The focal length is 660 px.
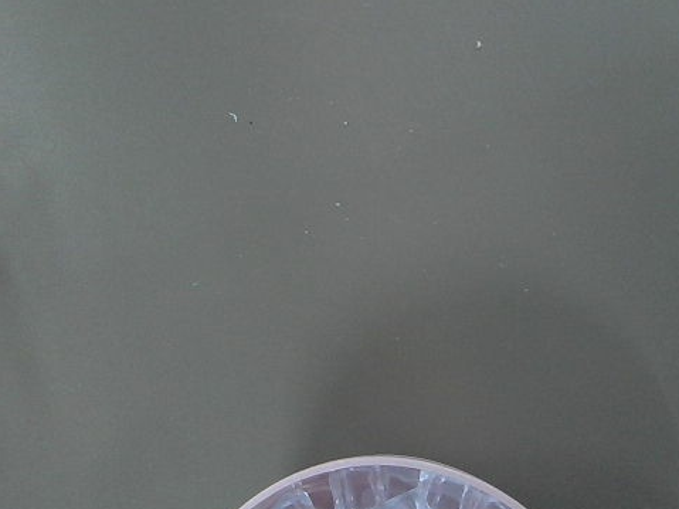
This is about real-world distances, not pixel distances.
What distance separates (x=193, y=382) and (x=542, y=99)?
10.37 inches

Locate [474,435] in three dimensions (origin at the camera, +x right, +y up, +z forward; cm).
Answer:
(7.6, -10.2, 37.2)

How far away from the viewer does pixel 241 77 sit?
404 mm

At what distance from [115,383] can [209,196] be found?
0.125m

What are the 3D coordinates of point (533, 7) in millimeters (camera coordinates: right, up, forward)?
(115, 146, 384)

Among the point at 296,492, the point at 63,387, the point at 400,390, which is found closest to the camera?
the point at 296,492

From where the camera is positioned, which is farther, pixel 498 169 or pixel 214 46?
pixel 214 46

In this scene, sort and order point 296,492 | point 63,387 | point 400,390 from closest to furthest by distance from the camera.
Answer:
point 296,492 → point 400,390 → point 63,387

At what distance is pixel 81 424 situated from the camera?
402 millimetres

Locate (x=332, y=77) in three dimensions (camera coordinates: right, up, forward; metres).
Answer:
(-0.004, 0.107, 0.397)

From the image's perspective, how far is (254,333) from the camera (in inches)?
15.44

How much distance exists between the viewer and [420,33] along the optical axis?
39.2 centimetres

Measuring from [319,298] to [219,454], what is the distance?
0.108 m

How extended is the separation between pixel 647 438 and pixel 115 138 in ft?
1.172

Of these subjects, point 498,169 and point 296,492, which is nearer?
point 296,492

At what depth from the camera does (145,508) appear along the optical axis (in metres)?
0.393

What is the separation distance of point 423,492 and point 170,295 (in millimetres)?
189

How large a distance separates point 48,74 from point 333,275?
0.731ft

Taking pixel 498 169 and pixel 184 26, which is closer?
pixel 498 169

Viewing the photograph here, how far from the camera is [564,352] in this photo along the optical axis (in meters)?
0.368

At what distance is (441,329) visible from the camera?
0.378 metres

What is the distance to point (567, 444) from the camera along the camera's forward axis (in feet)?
1.197

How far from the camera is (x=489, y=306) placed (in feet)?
1.232
